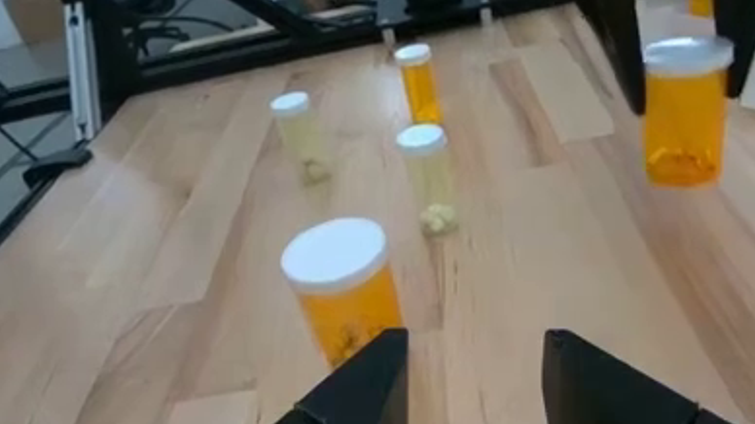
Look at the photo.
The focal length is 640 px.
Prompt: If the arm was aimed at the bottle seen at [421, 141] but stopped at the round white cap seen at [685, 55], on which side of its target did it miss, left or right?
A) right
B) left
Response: A

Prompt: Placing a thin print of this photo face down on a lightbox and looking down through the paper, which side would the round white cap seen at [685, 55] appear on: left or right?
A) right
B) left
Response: B

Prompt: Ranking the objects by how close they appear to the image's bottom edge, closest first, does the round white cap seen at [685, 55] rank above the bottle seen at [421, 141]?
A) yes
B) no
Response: B

